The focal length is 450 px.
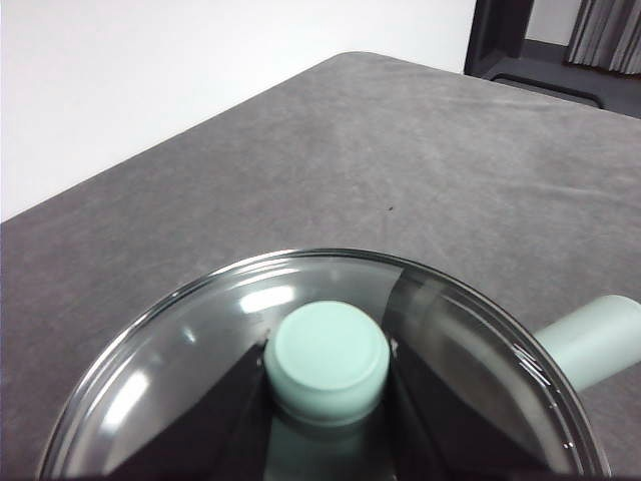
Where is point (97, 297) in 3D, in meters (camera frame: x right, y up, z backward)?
(-0.184, -0.045, -0.365)

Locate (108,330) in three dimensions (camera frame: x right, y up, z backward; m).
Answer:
(-0.163, -0.066, -0.340)

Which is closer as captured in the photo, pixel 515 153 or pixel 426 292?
pixel 426 292

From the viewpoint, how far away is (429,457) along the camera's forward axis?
0.073 m

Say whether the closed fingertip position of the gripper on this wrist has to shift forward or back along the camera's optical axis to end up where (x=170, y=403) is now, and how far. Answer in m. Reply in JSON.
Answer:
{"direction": "forward", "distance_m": 0.035}

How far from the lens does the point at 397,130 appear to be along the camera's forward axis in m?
0.583

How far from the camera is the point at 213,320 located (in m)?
0.175

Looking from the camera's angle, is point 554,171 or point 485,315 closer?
point 485,315

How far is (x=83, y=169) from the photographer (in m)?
0.485

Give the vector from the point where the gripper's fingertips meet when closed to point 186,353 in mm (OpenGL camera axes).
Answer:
(-53, -11, -44)

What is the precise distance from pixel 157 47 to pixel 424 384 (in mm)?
517

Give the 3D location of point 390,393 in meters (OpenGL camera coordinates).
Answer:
(0.013, -0.033, -0.097)

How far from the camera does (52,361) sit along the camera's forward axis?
32.0 centimetres

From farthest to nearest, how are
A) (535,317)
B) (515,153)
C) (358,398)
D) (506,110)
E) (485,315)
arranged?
1. (506,110)
2. (515,153)
3. (535,317)
4. (485,315)
5. (358,398)

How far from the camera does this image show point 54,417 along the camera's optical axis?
0.289m

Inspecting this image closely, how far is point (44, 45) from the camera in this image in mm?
407

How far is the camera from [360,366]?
0.337 ft

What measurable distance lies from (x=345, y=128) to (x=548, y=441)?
488 mm

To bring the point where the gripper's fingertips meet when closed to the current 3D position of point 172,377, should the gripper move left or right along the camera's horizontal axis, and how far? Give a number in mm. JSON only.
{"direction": "left", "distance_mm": 56}

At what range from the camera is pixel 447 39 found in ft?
3.716

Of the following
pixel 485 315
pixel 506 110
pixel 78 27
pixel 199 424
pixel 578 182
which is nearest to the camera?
pixel 199 424

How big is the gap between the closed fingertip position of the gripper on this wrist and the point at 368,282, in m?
0.068

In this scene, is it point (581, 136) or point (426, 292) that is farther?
point (581, 136)

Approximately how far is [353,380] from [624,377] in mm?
303

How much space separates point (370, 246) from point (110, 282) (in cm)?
22.3

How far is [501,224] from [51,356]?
393 mm

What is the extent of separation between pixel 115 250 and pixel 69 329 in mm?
88
